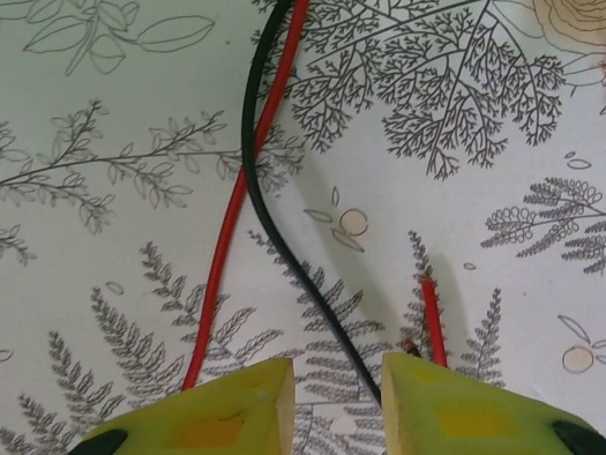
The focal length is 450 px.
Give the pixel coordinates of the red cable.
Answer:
(219, 270)

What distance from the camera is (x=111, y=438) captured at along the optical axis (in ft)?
0.22

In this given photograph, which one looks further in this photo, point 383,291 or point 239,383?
point 383,291

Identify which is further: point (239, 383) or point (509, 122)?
point (509, 122)

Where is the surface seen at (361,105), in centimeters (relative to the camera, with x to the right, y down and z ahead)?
(1.5, -3.2, 11.6)

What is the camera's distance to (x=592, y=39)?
10.9 centimetres

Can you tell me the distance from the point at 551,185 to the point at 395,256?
0.149 feet

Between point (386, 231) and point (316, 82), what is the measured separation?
4.3 cm

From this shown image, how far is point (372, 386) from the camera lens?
0.407 feet

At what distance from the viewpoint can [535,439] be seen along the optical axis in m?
0.06

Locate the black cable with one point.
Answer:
[247, 166]

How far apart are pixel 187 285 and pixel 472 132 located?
8.7 centimetres

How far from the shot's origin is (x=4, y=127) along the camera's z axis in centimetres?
12.3

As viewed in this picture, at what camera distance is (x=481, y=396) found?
71 millimetres

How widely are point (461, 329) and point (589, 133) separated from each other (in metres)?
0.06

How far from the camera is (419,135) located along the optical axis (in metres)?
0.12

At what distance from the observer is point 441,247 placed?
11.9 cm

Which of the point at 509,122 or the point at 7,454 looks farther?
the point at 7,454

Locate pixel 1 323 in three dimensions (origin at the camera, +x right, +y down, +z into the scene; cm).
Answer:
(-8.4, 2.7, 13.1)
